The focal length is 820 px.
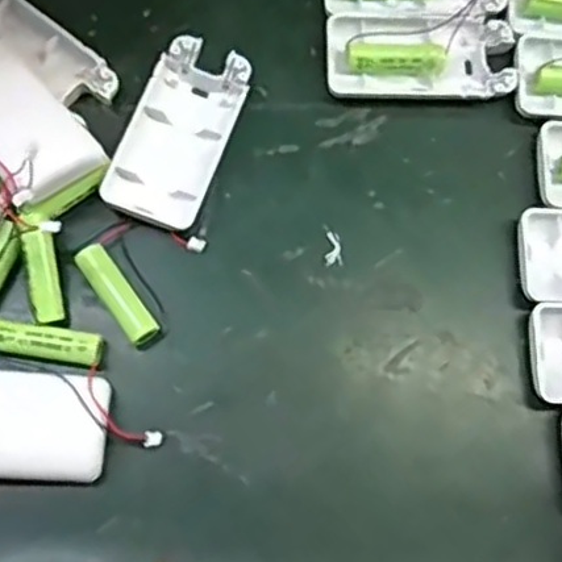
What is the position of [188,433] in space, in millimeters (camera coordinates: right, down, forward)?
(-41, 68, 369)

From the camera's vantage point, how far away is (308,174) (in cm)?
40.3

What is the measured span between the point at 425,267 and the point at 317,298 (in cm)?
5.4

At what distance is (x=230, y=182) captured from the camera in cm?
39.9

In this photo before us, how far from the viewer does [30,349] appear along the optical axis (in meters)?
0.363

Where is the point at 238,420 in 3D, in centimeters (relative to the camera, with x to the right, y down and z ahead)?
(-1.9, 6.3, 37.3)

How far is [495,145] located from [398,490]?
0.175 metres

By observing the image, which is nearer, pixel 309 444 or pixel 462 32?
pixel 309 444

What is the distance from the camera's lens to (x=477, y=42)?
41.7cm

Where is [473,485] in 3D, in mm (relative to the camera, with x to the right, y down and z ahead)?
(85, 90, 368)

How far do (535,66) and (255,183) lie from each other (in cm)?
15.5

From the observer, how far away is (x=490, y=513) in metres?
0.364

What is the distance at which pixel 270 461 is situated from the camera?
36.9 cm

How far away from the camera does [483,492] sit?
366 millimetres

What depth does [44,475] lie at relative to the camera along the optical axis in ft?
1.160

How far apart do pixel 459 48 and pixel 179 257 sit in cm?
18.2

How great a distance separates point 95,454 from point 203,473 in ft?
0.155

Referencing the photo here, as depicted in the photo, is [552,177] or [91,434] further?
[552,177]

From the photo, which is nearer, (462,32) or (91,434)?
(91,434)

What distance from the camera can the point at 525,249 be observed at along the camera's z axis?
383 millimetres

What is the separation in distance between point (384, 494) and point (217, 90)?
20.9cm
